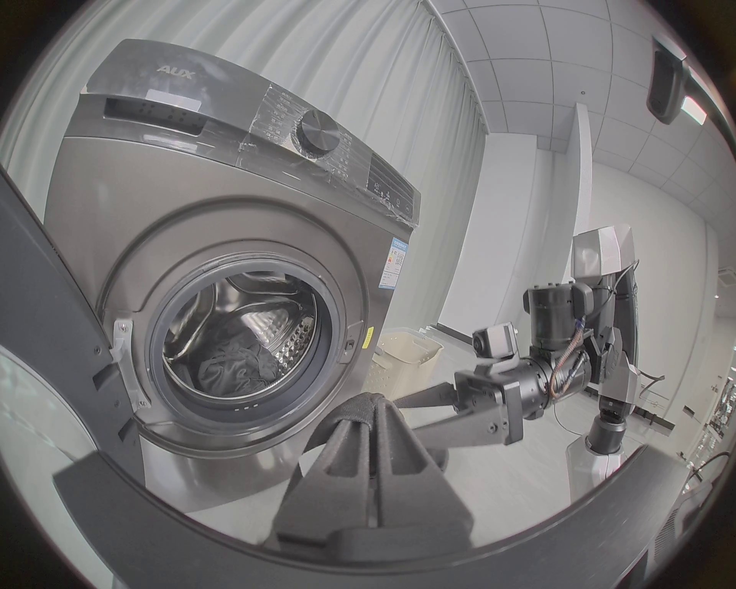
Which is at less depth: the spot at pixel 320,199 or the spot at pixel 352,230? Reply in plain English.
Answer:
Should be the spot at pixel 320,199.
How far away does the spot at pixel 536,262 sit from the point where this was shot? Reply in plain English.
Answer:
About 1906 mm from the camera.
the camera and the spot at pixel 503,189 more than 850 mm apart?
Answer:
yes
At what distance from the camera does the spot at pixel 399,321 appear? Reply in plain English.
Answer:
The spot at pixel 399,321 sits about 1766 mm away.
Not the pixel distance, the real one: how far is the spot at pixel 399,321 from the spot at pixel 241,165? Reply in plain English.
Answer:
Approximately 1695 mm.
